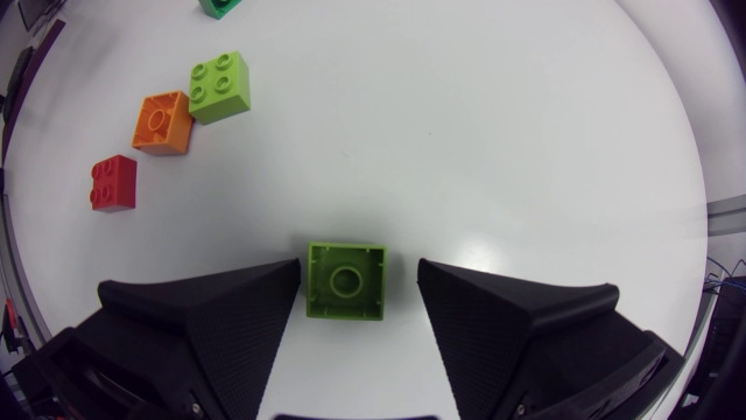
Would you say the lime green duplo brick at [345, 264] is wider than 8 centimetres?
No.
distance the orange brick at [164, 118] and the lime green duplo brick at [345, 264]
Roughly 12.3 centimetres.
